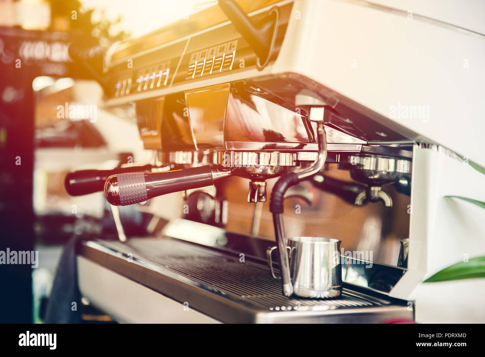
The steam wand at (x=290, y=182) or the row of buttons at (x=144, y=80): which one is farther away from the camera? The row of buttons.
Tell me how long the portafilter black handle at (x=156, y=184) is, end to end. 0.171 meters.
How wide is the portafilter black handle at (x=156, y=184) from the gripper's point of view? 0.031 meters.
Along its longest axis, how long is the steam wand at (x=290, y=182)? 0.251 meters.
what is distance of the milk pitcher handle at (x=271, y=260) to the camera 1.064 meters.
